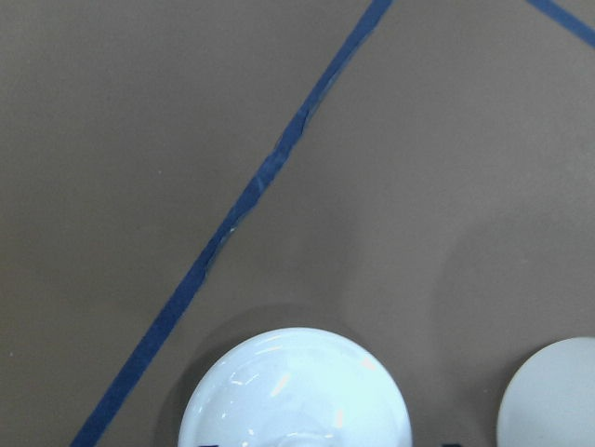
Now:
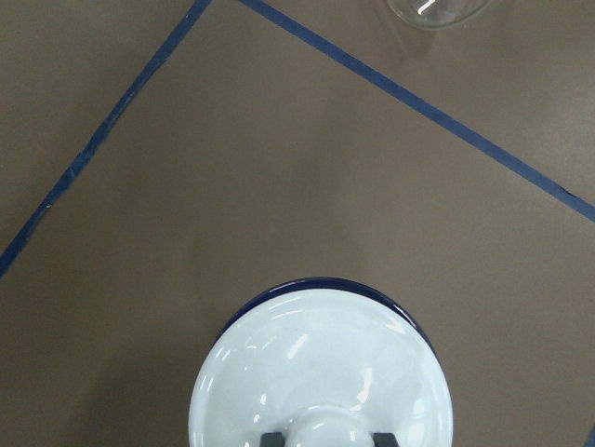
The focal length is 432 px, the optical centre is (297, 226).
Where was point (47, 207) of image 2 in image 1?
[230, 230]
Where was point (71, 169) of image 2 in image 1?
[258, 179]
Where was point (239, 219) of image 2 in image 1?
[480, 246]
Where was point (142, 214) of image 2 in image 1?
[358, 240]
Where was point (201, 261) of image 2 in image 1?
[436, 301]
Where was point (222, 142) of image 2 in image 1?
[453, 144]
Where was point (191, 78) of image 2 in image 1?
[408, 56]
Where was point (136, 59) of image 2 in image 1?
[334, 27]
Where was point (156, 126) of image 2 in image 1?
[367, 120]
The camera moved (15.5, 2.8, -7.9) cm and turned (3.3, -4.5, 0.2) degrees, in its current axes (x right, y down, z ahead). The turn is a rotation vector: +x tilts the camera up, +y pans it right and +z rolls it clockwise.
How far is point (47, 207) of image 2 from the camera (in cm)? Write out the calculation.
Match in image 1: (230, 230)
Lens distortion: small
With the camera's turn undone = (230, 230) rotated by (-3.3, 4.5, -0.2) degrees = (264, 255)
Parallax in x = 264 - 47 = 217 px
Pixels from centre = 264 - 297 = -33 px
Depth = (focal length * move right - pixels from centre * move ahead) / parallax = (432 * 15.5 - (-33) * (-7.9)) / 217 = (6696 - 260.7) / 217 = 6435.3 / 217 = 29.7 cm
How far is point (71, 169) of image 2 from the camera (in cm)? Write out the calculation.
Match in image 1: (258, 179)
Lens distortion: small
With the camera's turn undone = (258, 179) rotated by (-3.3, 4.5, -0.2) degrees = (292, 204)
Parallax in x = 292 - 71 = 221 px
Pixels from centre = 292 - 297 = -5 px
Depth = (focal length * move right - pixels from centre * move ahead) / parallax = (432 * 15.5 - (-5) * (-7.9)) / 221 = (6696 - 39.5) / 221 = 6656.5 / 221 = 30.1 cm
